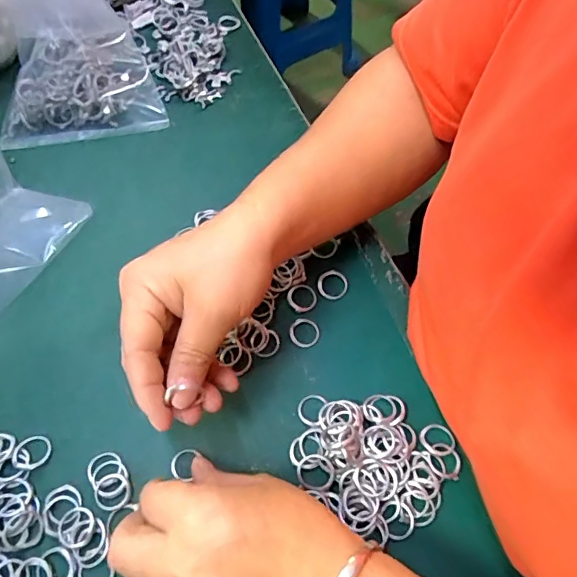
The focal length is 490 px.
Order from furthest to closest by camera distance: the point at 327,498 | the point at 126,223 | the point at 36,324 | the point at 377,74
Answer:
1. the point at 126,223
2. the point at 36,324
3. the point at 377,74
4. the point at 327,498

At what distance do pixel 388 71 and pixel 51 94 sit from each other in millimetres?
293

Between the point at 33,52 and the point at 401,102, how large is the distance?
1.035 ft

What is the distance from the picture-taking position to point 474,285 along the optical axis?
0.24 meters

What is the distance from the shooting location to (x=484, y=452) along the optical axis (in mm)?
236

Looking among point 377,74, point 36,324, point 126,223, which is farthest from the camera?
point 126,223

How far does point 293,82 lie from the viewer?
4.940 ft

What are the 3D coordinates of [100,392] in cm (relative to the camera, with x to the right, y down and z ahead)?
(-12.8, 7.1, 33.0)

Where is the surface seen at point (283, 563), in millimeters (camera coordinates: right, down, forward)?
(-2, 122, 215)

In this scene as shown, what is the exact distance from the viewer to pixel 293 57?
125.3 centimetres

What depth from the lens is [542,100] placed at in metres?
0.20

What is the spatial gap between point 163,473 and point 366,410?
13.3cm

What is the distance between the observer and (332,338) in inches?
13.53

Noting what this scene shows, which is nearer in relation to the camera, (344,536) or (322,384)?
(344,536)

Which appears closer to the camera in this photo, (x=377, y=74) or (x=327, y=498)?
(x=327, y=498)

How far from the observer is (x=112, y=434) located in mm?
315

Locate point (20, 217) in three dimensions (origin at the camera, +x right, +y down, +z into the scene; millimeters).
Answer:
(-212, -56, 384)

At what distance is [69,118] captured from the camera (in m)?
0.44

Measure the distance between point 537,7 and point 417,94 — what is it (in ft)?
0.39

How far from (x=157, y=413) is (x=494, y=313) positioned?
0.560 ft

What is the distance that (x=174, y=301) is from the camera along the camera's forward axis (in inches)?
9.86

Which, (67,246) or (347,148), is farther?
(67,246)

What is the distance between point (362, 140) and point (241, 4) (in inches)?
41.94
